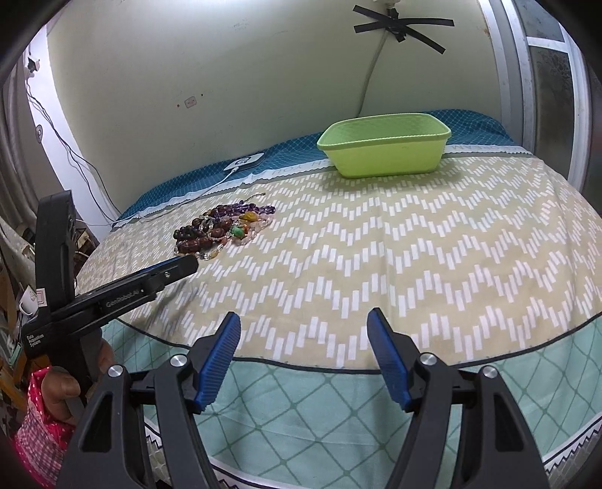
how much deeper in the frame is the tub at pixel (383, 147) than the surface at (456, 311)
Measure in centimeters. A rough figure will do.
11 centimeters
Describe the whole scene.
A surface covered with a beige and white patterned cloth, over teal fabric, stands against a pale wall. A light green tub sits towards the back, with a pile of colourful beads to its left. Black gripper jaws with blue pads reach in from the bottom, and a hand in a red patterned sleeve is at the lower left beside a black device.
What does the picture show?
A view past black gripper jaws with blue pads shows a cloth-covered surface holding a green tub and a pile of beaded jewellery.
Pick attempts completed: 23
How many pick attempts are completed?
23 pick attempts have been completed.
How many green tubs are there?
There is one green tub.
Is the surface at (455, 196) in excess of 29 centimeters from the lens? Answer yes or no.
no
